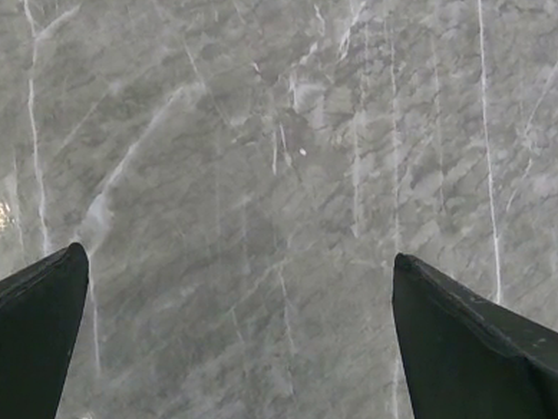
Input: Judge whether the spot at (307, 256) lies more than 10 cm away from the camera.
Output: yes
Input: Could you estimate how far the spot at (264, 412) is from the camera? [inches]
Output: about 12.1 in
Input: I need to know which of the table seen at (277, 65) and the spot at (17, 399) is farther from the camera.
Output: the table seen at (277, 65)
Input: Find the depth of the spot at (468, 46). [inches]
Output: about 15.3 in
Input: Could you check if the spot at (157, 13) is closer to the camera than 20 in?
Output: yes
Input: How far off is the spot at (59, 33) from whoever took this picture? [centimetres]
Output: about 28.4 cm
